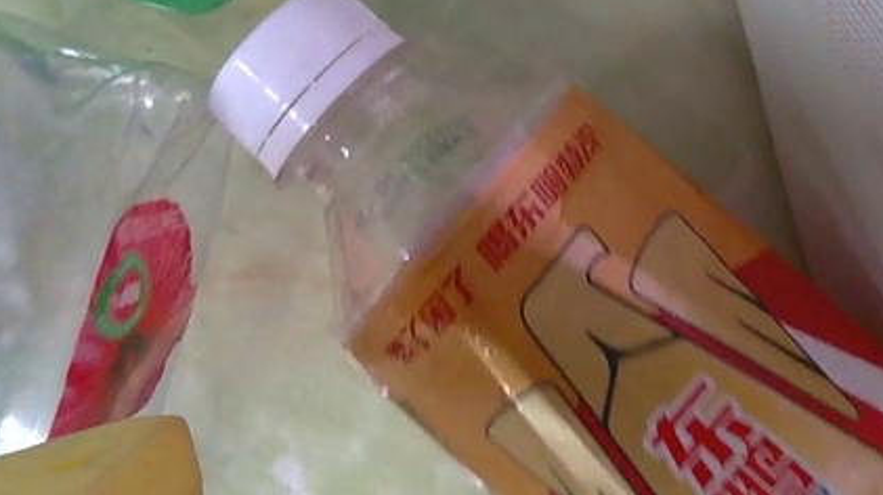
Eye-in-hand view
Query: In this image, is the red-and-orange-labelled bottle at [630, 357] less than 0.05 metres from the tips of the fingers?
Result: yep
